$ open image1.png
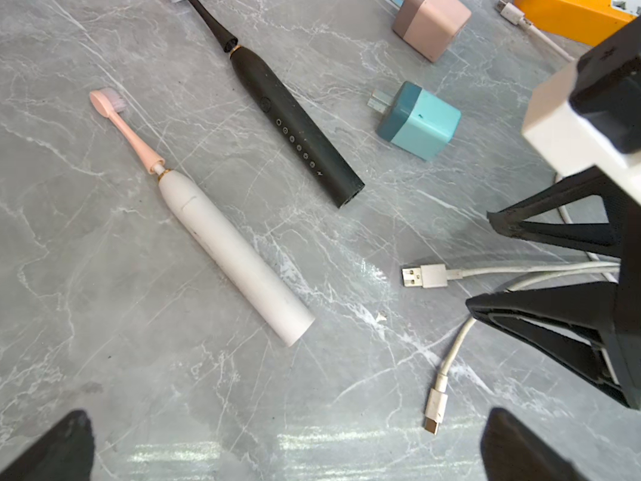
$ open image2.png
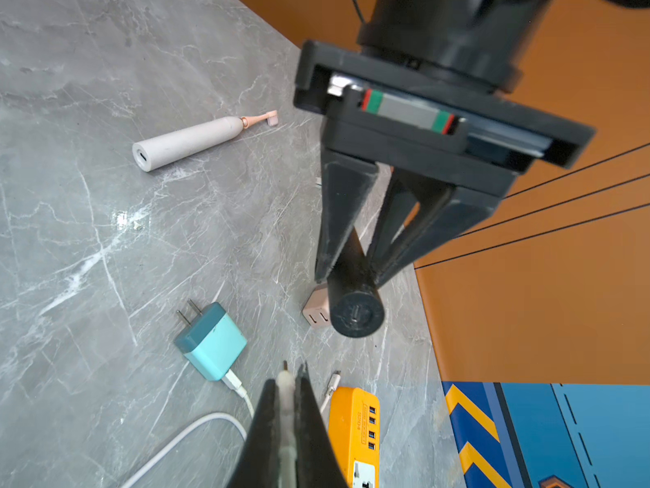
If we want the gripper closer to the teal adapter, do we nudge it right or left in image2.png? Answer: Left
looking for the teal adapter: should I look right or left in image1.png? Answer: Right
